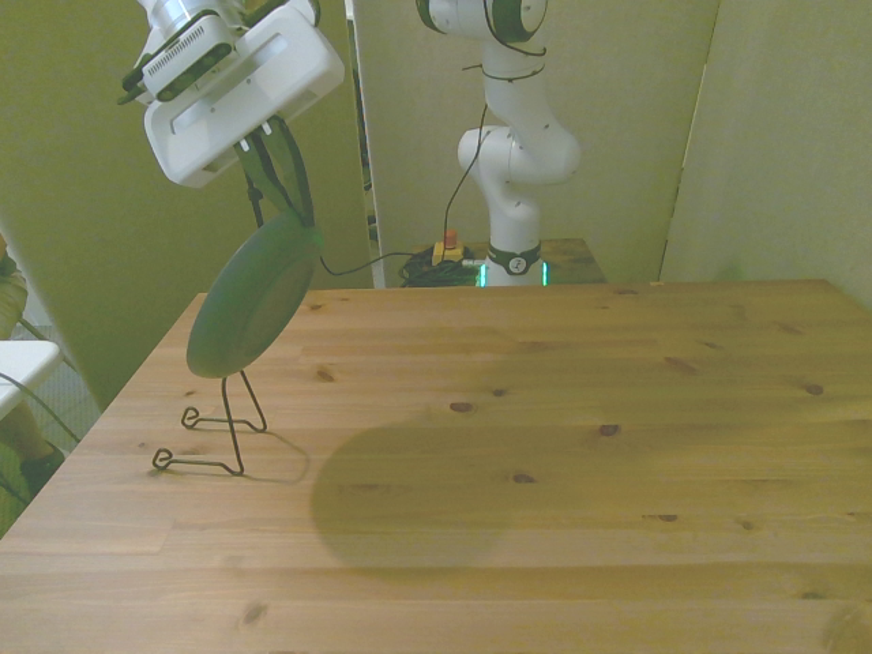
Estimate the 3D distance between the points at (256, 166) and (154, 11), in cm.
15.3
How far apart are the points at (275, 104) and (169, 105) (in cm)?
10.9
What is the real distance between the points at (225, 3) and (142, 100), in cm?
11.7
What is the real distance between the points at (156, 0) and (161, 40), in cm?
3.1
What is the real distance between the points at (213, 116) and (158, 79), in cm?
5.6
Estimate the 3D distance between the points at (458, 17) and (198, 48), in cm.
47.7
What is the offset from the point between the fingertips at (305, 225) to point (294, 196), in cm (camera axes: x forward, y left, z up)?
-1.3, 0.7, 2.4
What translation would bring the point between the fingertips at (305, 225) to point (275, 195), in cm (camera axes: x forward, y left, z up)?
-0.8, 2.6, 2.6
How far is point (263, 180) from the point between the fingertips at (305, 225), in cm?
5.5
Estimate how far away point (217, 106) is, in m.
0.482
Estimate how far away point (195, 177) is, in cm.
51.6
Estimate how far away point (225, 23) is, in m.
0.459
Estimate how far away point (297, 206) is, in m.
0.482
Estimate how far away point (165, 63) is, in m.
0.469
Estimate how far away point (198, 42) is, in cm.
46.0
